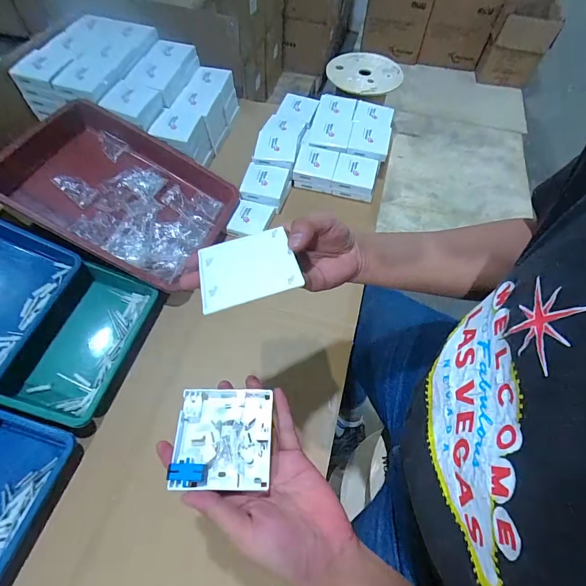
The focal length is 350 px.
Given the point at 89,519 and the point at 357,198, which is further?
the point at 357,198

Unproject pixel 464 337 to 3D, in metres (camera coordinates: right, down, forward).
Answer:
(0.157, 0.041, 0.320)

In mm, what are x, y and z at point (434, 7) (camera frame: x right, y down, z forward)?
(878, -1776, 2167)

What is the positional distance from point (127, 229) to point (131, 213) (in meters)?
0.032

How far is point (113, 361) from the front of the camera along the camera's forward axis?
0.548 metres

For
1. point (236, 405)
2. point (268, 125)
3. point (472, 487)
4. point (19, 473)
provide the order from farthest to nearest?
point (268, 125) > point (19, 473) > point (236, 405) > point (472, 487)

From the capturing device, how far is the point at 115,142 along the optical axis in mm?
663

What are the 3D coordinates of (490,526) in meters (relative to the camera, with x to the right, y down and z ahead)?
(0.125, 0.148, 0.221)

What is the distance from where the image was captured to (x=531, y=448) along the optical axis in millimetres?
206

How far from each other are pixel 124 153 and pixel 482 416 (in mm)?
716

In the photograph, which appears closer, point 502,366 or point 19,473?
point 502,366

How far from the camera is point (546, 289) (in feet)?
0.753

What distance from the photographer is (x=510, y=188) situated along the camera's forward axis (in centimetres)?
174.3

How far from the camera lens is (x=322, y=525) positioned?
11.39 inches

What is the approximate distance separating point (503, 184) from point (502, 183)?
13mm

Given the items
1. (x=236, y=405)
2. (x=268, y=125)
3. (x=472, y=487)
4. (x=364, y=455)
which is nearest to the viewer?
(x=472, y=487)

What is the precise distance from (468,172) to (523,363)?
1.905m

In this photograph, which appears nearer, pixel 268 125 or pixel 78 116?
pixel 78 116

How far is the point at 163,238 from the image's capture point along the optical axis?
2.081 feet

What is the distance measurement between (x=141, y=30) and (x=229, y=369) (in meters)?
0.695

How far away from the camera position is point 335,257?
0.373 meters

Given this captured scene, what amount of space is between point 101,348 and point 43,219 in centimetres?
22.6

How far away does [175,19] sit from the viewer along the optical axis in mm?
1057
